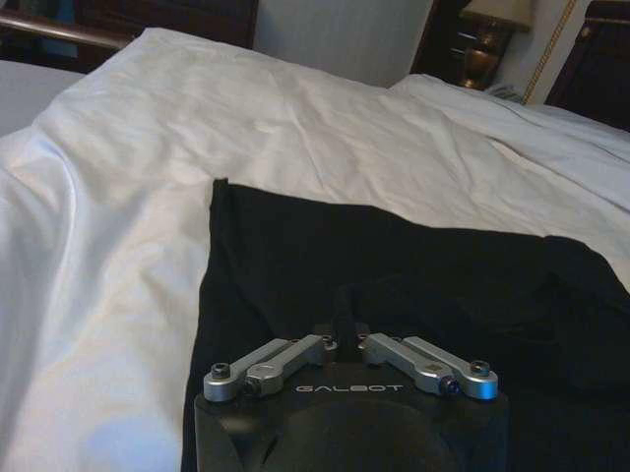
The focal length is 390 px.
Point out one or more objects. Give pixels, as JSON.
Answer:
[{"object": "black fabric", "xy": [394, 265]}]

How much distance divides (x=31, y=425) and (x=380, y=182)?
51.5 cm

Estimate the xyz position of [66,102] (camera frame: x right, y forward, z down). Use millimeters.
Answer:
(-377, 579, -209)

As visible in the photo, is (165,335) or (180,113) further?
(180,113)

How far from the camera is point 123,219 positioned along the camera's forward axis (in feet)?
1.171

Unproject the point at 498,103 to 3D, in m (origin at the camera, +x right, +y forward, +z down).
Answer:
(0.599, 1.274, -0.455)

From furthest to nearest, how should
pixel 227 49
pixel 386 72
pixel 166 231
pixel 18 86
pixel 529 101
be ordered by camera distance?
pixel 386 72 > pixel 529 101 > pixel 227 49 > pixel 18 86 > pixel 166 231

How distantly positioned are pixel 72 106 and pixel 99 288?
1.311 feet

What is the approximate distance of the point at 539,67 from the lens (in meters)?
2.296

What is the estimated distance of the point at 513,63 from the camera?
2.484 metres

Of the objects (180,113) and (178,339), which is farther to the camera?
(180,113)

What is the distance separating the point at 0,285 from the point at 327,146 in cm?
51.4

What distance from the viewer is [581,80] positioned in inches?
78.58

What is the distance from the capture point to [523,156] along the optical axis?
3.564 ft

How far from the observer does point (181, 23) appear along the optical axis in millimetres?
2612

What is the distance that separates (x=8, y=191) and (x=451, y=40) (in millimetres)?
3827

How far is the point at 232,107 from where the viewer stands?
0.759 meters

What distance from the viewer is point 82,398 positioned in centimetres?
21.9
